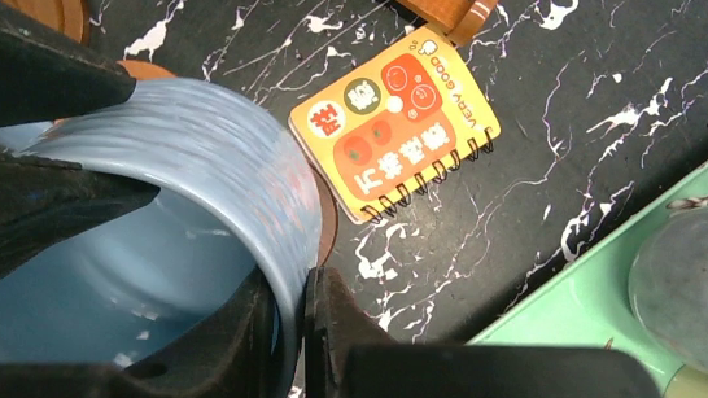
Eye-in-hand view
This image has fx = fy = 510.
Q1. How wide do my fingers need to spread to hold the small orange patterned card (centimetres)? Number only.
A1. 10.6

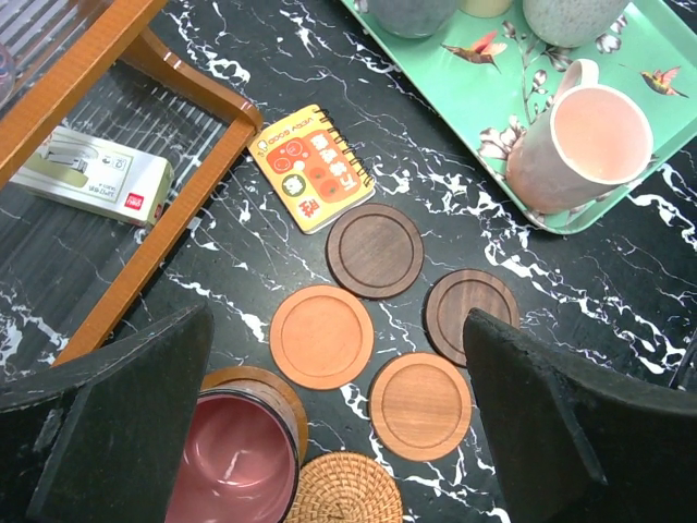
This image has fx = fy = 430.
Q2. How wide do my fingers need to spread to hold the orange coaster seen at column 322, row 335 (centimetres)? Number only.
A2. 8.8

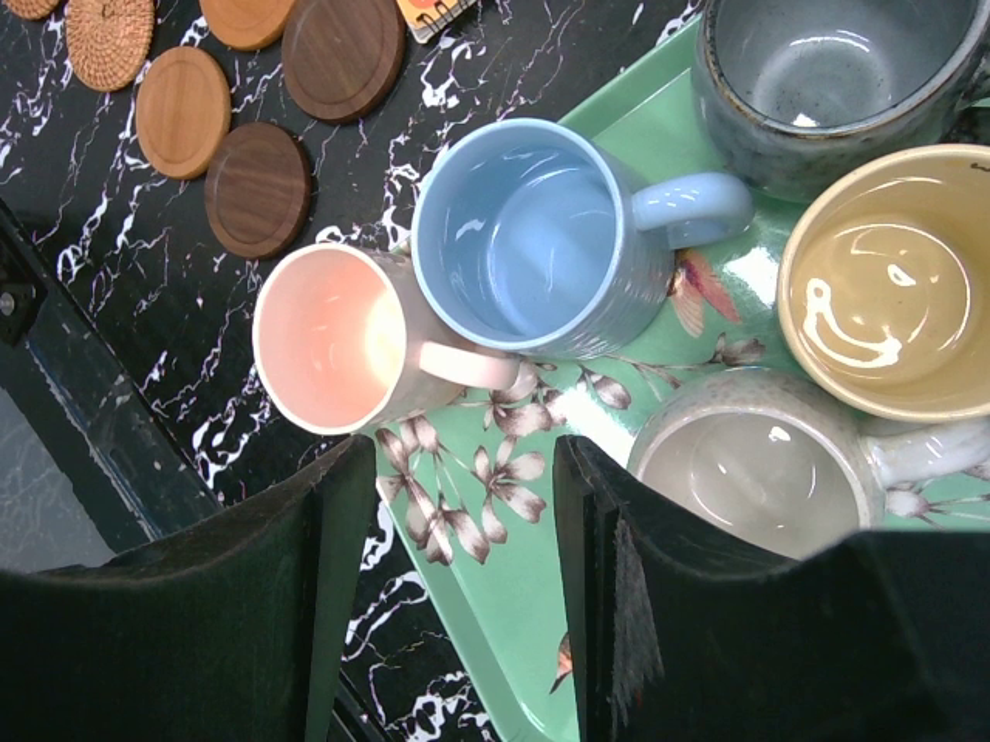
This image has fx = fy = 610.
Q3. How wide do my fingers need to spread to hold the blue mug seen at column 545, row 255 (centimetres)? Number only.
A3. 7.9

